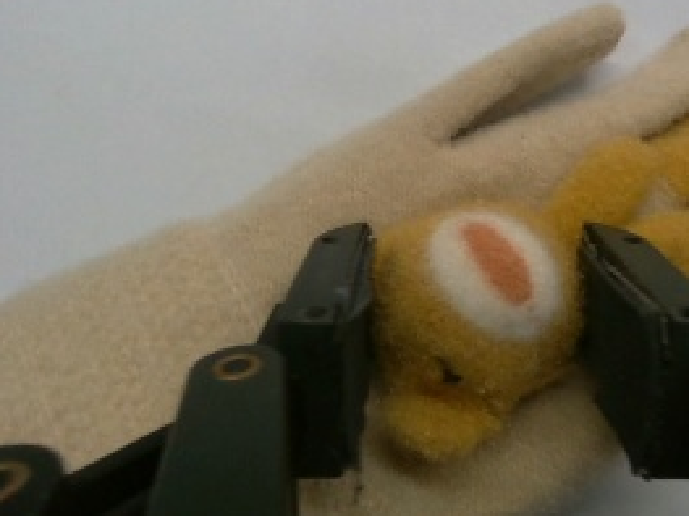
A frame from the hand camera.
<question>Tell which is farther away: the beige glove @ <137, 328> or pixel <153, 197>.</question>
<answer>Pixel <153, 197>.</answer>
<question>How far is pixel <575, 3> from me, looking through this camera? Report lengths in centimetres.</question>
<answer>16.2 cm.</answer>
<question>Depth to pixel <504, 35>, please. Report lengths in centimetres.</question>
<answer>15.7 cm.</answer>
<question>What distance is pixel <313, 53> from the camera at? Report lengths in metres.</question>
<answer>0.160 m.</answer>
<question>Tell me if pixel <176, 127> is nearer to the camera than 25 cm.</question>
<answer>Yep.</answer>
